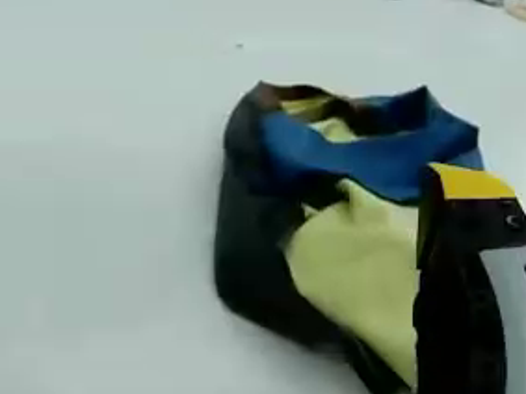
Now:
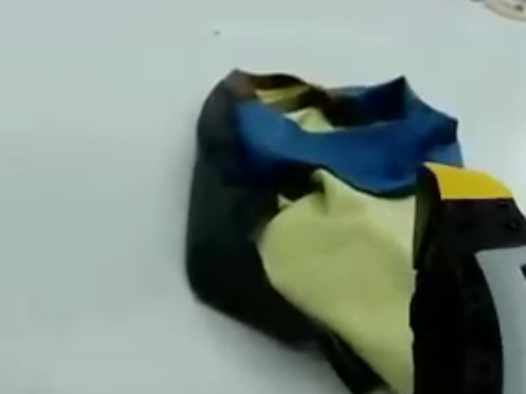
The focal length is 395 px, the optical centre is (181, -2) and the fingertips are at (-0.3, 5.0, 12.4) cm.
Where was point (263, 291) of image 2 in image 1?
[293, 299]
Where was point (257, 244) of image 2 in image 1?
[285, 252]
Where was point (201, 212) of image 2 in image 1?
[228, 222]
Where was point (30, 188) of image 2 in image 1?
[53, 199]
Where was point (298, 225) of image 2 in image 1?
[324, 234]
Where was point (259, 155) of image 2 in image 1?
[284, 165]
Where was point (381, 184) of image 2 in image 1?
[404, 193]
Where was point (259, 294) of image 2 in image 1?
[289, 302]
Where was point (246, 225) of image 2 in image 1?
[274, 234]
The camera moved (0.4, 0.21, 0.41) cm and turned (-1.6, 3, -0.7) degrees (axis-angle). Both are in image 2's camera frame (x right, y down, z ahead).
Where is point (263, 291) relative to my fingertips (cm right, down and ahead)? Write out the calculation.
Match in image 1: (293, 299)
Lens distortion: too large to triangulate
Depth by eye ~ 15.7 cm
Right of the camera ~ 4.2 cm
Down from the camera ~ 14.9 cm
Offset = (right, down, depth) - fingertips = (4.2, 14.9, 15.7) - (-0.3, 5.0, 12.4) = (4.5, 9.9, 3.3) cm
Would the fingertips close on that exact spot? no
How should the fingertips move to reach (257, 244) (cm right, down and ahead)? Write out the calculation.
Match in image 1: (285, 252)
Lens distortion: too large to triangulate
Depth by eye ~ 17.9 cm
Right of the camera ~ 4.1 cm
Down from the camera ~ 13.2 cm
Offset = (right, down, depth) - fingertips = (4.1, 13.2, 17.9) - (-0.3, 5.0, 12.4) = (4.4, 8.2, 5.5) cm
Would the fingertips close on that exact spot? no
